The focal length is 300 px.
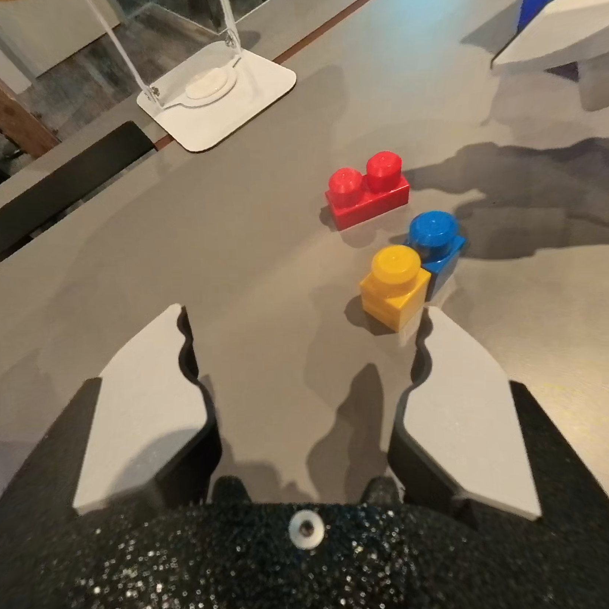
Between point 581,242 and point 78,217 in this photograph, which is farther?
point 78,217

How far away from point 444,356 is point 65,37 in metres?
4.057

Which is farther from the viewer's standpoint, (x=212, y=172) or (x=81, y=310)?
(x=212, y=172)

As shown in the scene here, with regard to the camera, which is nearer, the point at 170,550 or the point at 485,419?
the point at 170,550

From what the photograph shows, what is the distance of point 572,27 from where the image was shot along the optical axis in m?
0.125

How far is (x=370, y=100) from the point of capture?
0.341 m

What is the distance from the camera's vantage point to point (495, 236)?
0.751 ft

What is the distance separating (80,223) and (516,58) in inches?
16.81

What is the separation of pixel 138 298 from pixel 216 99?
0.951ft

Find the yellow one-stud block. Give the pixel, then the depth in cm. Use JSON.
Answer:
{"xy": [395, 286], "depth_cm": 17.2}

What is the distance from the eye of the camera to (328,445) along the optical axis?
7.34 inches

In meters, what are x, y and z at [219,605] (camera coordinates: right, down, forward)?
(-0.012, 0.042, 0.039)

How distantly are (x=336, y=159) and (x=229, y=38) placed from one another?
0.931ft

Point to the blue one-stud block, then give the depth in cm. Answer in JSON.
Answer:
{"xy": [436, 248], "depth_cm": 17.7}

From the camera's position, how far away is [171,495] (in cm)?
6.1

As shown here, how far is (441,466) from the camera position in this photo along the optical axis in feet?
0.201

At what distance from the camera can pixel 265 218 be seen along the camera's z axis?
295mm

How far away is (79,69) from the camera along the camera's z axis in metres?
2.599

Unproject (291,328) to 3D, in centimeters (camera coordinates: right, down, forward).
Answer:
(-1.0, 2.0, 23.2)
